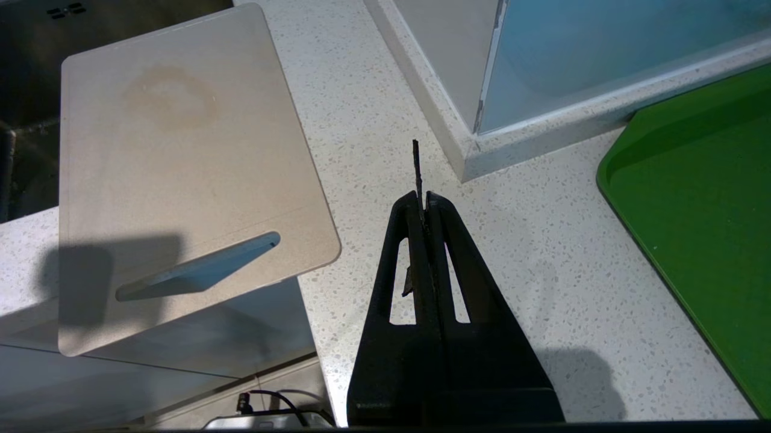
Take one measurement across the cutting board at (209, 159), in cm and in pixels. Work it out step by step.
True size ~ 24.8 cm
Edge pixels: (59, 211), (302, 128)
Size in pixels = sqrt((302 - 59)**2 + (211 - 128)**2) = 257 px
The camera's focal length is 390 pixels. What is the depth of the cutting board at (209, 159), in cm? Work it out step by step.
Depth = focal length * true size / size in pixels = 390 * 24.8 / 257 = 37.6 cm
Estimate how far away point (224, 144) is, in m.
0.408
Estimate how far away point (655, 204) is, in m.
0.354
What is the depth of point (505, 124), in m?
0.353
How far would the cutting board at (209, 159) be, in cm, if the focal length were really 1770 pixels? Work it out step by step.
Depth = focal length * true size / size in pixels = 1770 * 24.8 / 257 = 170.8 cm
